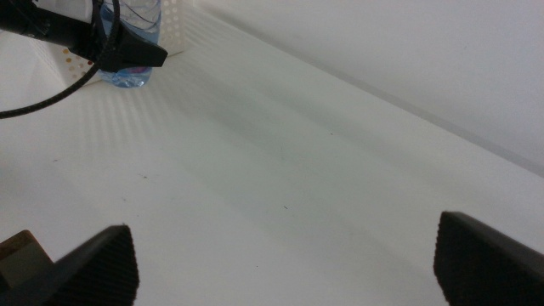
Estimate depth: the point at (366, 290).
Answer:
41.1 cm
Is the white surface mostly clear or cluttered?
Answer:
Mostly clear
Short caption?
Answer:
Clear plastic bottle near a white surface's edge
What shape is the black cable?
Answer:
It is long and thin, with a smooth curve.
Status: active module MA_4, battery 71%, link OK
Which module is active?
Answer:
MA_4
